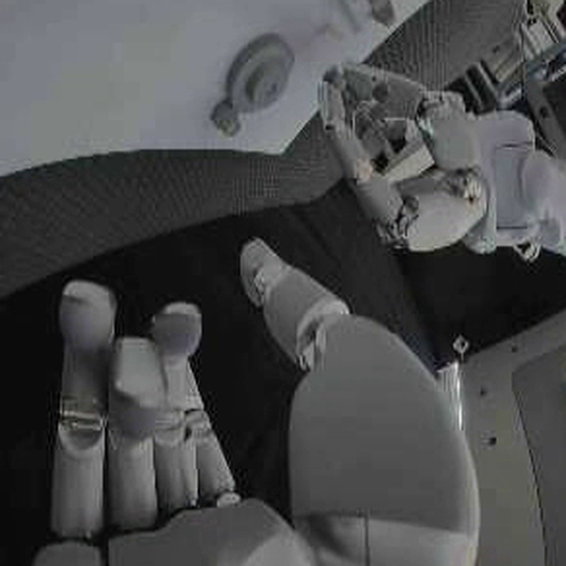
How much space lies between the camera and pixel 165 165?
0.738 ft

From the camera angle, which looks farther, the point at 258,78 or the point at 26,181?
the point at 258,78

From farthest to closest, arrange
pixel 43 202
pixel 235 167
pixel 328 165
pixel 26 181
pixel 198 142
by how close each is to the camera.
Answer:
1. pixel 328 165
2. pixel 235 167
3. pixel 198 142
4. pixel 43 202
5. pixel 26 181

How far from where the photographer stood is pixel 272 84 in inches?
7.84

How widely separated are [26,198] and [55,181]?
0.02m

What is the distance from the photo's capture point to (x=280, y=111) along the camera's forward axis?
278 millimetres

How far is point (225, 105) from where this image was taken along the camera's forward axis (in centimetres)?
20.7

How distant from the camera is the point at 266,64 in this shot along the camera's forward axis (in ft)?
0.60

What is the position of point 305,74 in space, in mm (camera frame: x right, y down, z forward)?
(28, -172, 245)

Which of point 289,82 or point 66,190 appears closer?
point 66,190

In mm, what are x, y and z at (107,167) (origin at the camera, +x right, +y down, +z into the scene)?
(-132, -80, 170)

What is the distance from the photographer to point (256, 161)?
34.9 centimetres

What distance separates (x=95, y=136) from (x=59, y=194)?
5.0 cm

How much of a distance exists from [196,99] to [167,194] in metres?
0.11

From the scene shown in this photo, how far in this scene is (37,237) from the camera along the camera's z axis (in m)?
0.15

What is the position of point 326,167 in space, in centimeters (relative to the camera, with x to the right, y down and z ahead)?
(10.2, -21.2, 58.6)

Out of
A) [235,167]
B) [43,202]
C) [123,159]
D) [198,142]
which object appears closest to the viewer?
[43,202]

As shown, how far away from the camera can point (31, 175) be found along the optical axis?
0.12 metres

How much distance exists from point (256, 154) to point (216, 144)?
89 mm

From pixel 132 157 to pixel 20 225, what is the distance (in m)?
0.10

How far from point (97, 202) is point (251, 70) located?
0.15 meters

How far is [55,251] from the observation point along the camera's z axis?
18.0 cm

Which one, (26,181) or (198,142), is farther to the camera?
(198,142)
